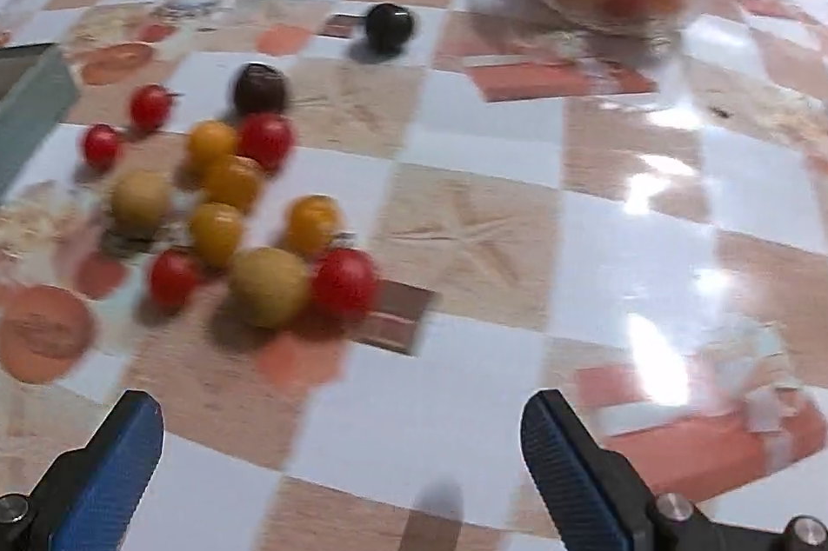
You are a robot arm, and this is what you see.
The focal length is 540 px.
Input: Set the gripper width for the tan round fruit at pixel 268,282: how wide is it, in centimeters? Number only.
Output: 2.5
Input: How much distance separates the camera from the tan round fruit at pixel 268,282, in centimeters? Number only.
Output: 16.0
